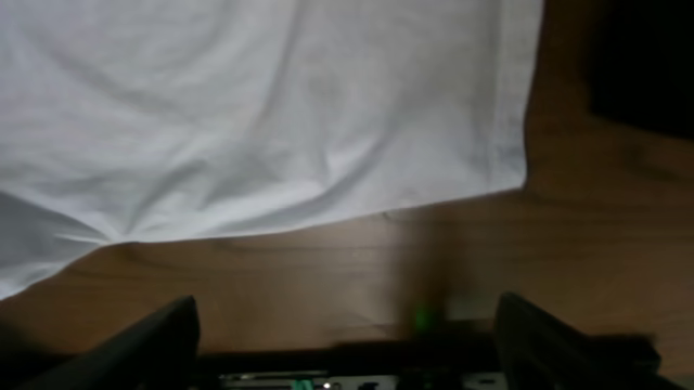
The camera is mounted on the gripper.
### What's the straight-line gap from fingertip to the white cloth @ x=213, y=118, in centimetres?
Roughly 19.2 centimetres.

